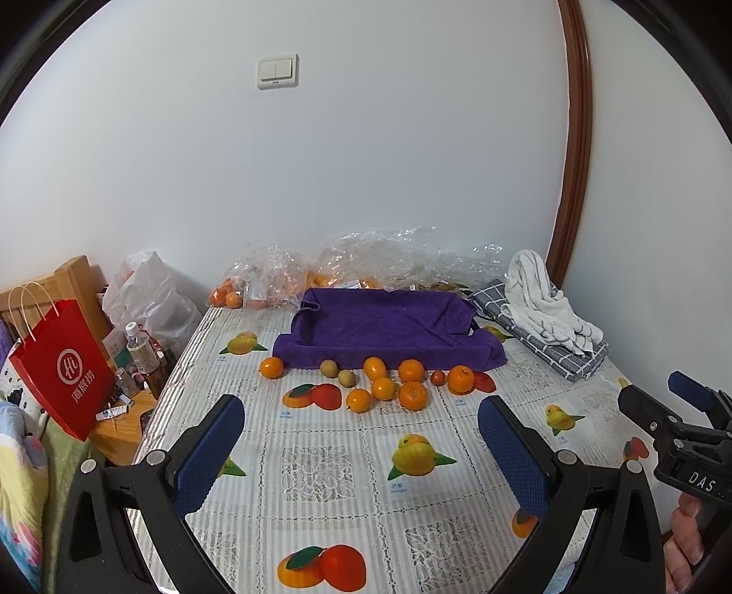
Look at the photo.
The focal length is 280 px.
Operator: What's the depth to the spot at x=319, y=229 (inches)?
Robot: 25.1
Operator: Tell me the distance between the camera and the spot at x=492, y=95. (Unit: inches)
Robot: 18.6
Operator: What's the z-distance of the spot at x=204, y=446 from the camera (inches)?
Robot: 2.9
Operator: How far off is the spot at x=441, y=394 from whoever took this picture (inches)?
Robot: 15.7
